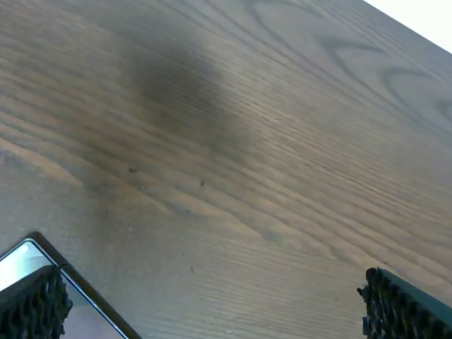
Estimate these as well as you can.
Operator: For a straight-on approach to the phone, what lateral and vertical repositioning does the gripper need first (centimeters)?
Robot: left by 9.3 cm, down by 14.1 cm
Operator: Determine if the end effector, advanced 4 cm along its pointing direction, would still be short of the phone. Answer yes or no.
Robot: yes
